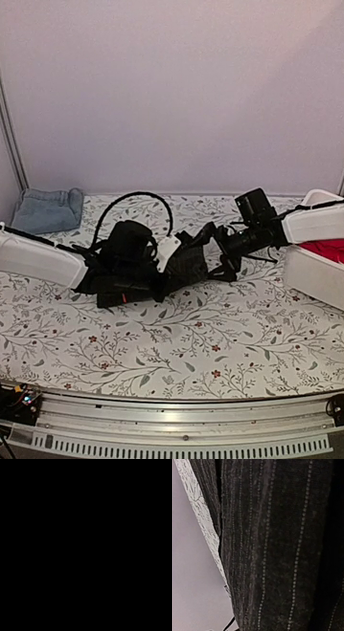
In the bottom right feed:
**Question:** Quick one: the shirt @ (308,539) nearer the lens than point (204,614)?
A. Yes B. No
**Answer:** A. Yes

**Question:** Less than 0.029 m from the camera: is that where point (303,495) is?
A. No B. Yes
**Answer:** A. No

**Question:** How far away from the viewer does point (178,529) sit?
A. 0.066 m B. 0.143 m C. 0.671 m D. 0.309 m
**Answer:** C. 0.671 m

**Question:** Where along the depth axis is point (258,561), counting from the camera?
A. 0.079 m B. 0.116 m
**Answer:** A. 0.079 m

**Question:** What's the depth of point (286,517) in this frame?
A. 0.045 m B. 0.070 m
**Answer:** B. 0.070 m

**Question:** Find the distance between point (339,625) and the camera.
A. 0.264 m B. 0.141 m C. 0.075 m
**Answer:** C. 0.075 m

